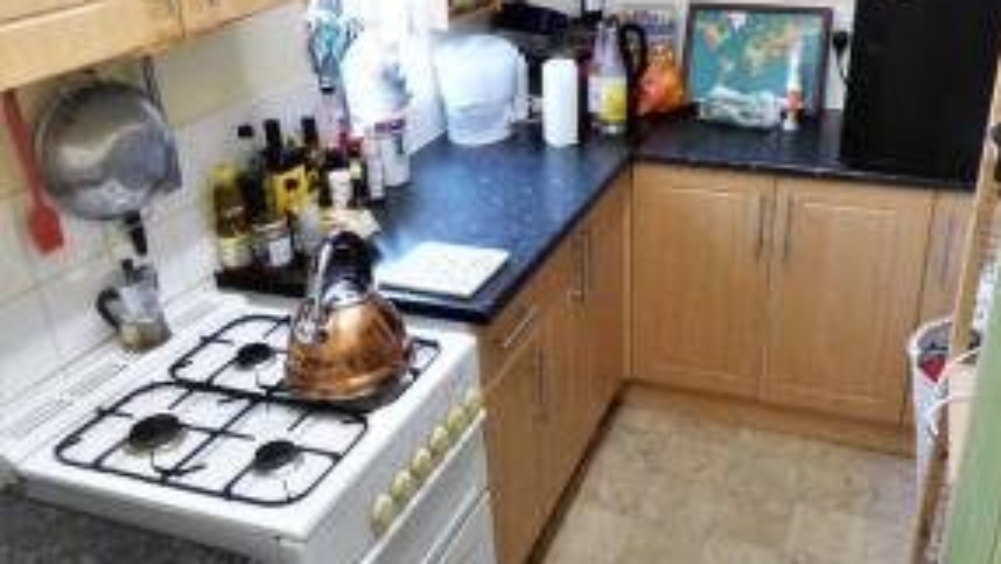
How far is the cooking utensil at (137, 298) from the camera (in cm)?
159.5
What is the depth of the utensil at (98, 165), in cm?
152.9
